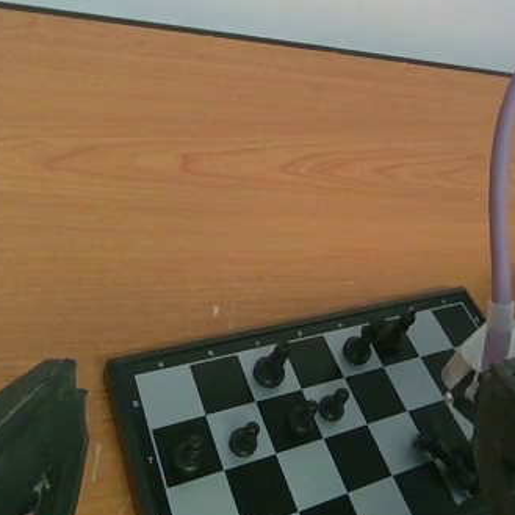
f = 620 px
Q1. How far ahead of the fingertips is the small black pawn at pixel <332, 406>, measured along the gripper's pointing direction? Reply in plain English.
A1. The gripper's remaining advance to be level with the small black pawn at pixel <332, 406> is 8.0 in.

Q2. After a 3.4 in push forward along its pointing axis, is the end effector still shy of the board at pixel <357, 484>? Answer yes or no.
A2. Yes

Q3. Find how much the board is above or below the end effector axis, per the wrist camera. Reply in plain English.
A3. In the tool frame, the up-or-down offset from the tool line to the board is 9.0 in down.

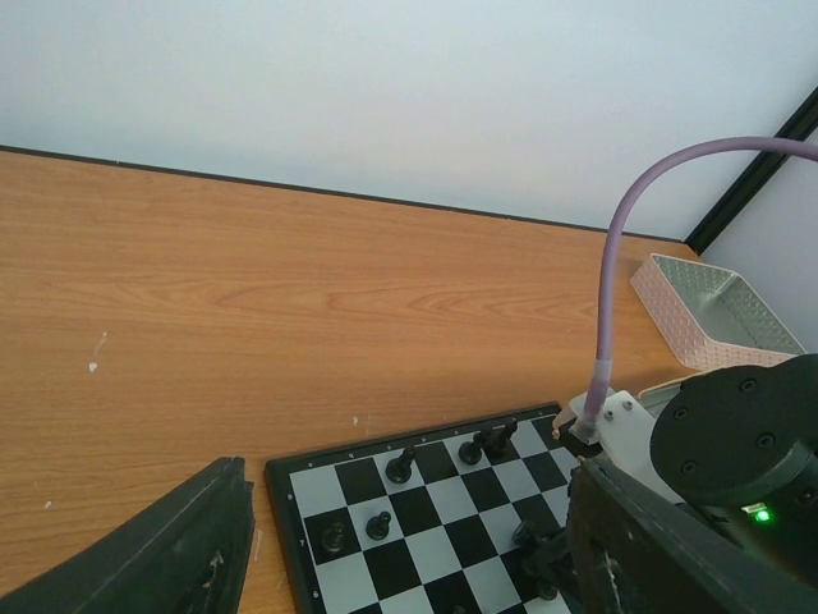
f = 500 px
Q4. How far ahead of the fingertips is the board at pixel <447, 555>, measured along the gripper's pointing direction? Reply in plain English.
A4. The gripper's remaining advance to be level with the board is 6.6 in.

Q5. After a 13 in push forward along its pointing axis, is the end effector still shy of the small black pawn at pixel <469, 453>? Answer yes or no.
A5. No

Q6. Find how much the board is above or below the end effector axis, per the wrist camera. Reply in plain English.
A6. In the tool frame, the up-or-down offset from the tool line to the board is 8.9 in down.

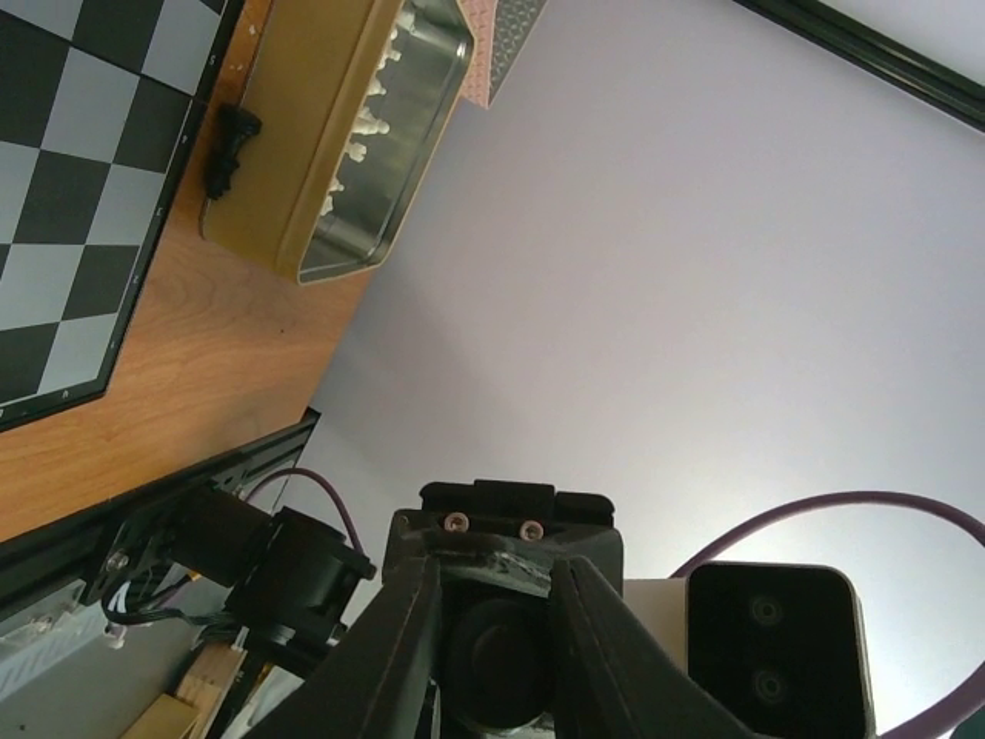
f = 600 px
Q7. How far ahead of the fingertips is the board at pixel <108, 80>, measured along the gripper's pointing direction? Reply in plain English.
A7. The gripper's remaining advance to be level with the board is 5.6 in.

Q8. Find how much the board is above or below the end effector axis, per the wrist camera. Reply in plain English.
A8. In the tool frame, the up-or-down offset from the tool line to the board is 3.0 in up.

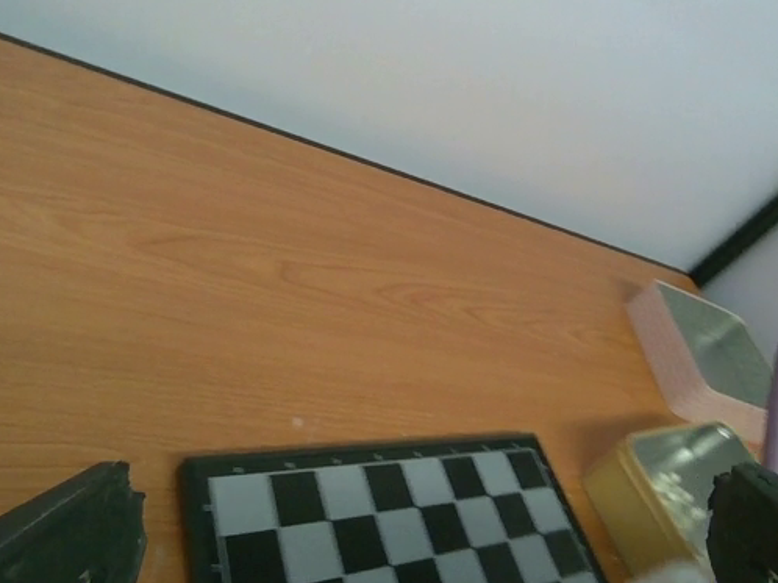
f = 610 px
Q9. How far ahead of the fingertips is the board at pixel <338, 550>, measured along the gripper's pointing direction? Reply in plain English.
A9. The gripper's remaining advance to be level with the board is 6.9 in.

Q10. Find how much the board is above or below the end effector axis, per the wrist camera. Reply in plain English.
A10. In the tool frame, the up-or-down offset from the tool line to the board is 8.2 in down.

